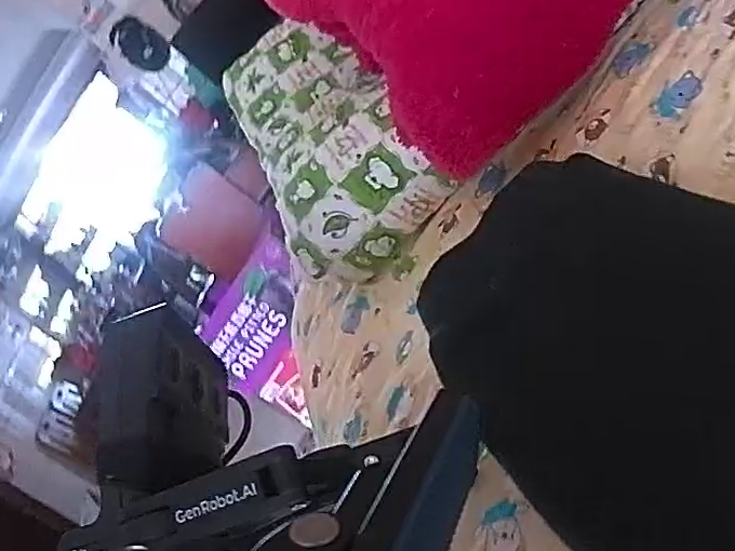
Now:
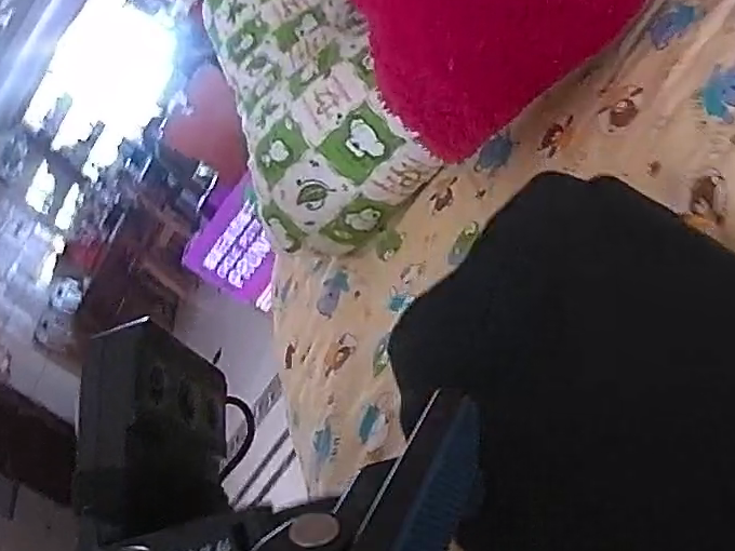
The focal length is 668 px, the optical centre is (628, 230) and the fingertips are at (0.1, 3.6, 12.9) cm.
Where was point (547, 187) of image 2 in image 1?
[536, 171]
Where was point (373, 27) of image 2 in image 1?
[389, 72]
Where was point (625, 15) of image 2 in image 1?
[593, 53]
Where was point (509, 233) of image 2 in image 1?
[509, 204]
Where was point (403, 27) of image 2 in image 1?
[415, 67]
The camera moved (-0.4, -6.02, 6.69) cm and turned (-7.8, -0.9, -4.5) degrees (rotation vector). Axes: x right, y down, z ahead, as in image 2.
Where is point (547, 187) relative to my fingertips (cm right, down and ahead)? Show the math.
Same point in image 1: (536, 171)
Lens distortion: small
With the camera's turn undone = (536, 171) rotated by (7.8, 0.9, 4.5) degrees = (553, 71)
Parallax in y = 71 - 187 = -116 px
Pixels from centre = 71 - 230 = -159 px
Depth = (focal length * move down - pixels from centre * move ahead) / parallax = (668 * (-6.02) - (-159) * 6.69) / (-116) = (-4021.36 - (-1063.71)) / (-116) = -2957.65 / (-116) = 25.5 cm
Right of the camera = (x - centre x) * depth / focal length = (547 - 628) * 25.5 / 668 = -3.1 cm
Down from the camera = (y - centre y) * depth / focal length = (187 - 230) * 25.5 / 668 = -1.6 cm
From the fingertips = (right, down, depth) - fingertips = (-3.1, -1.6, 25.5) - (0.1, 3.6, 12.9) = (-3.2, -5.2, 12.6) cm
Would closing now pinch that exact spot? no
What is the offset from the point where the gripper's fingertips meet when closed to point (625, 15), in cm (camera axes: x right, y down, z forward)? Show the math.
Same point in image 1: (593, 53)
Lens distortion: small
With the camera's turn undone = (593, 53) rotated by (7.8, 0.9, 4.5) degrees = (620, -50)
Parallax in y = -50 - 15 = -65 px
Pixels from centre = -50 - 230 = -280 px
Depth = (focal length * move down - pixels from centre * move ahead) / parallax = (668 * (-6.02) - (-280) * 6.69) / (-65) = (-4021.36 - (-1873.2)) / (-65) = -2148.16 / (-65) = 33.0 cm
Right of the camera: about -0.2 cm
Down from the camera: about -11.1 cm
From the fingertips = (right, down, depth) - fingertips = (-0.2, -11.1, 33.0) - (0.1, 3.6, 12.9) = (-0.3, -14.7, 20.1) cm
Would closing now pinch that exact spot? no
